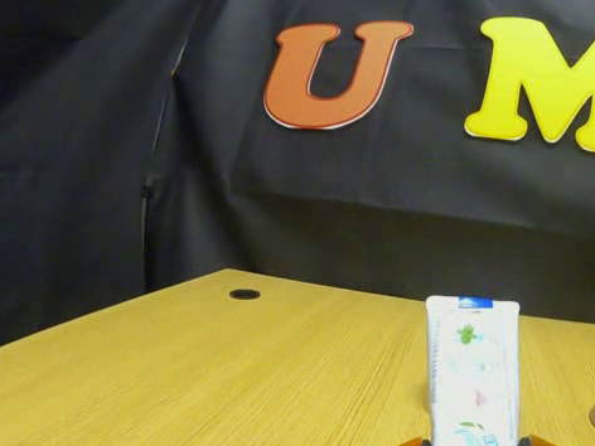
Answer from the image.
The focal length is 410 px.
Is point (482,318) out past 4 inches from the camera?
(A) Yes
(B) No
A

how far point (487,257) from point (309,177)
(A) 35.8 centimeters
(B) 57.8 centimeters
A

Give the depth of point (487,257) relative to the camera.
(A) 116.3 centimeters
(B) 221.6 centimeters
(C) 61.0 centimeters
C

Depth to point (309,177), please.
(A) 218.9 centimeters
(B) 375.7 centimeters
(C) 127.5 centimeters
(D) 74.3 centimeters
D

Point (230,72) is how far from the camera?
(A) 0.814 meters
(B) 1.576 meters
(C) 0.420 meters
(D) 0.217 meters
A

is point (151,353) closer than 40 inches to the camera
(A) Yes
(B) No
A

